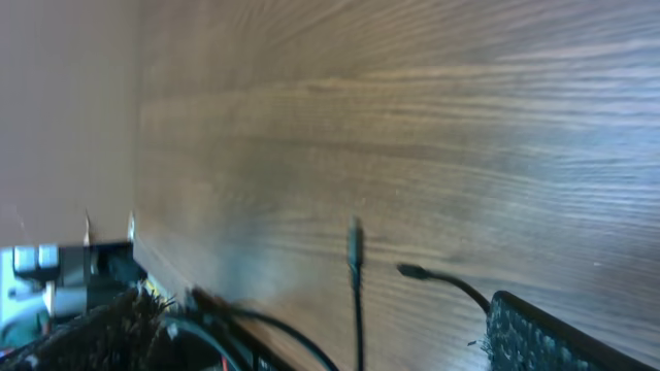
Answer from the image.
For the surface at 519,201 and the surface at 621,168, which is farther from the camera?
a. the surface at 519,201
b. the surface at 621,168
a
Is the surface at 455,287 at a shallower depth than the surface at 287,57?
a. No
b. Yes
b
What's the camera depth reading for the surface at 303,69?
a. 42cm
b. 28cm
a
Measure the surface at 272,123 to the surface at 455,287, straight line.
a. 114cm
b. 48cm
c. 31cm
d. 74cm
c
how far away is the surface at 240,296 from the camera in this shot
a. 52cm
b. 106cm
a
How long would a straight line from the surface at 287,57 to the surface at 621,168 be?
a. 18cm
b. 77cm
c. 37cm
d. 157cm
c
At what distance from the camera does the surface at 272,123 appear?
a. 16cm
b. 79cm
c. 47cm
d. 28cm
c
